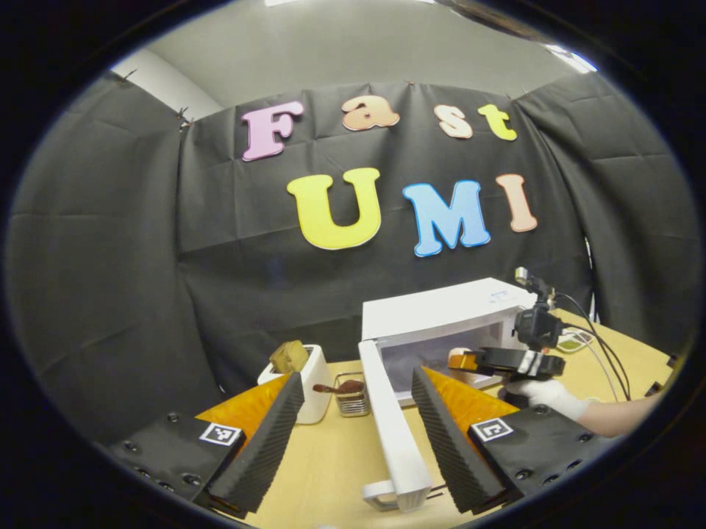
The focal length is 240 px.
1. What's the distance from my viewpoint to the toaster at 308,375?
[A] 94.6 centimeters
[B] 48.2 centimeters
[B] 48.2 centimeters
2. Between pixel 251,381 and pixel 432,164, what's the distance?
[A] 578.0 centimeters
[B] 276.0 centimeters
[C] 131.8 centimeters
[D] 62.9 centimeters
[C] 131.8 centimeters
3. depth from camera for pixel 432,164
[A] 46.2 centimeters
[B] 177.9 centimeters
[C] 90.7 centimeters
[C] 90.7 centimeters
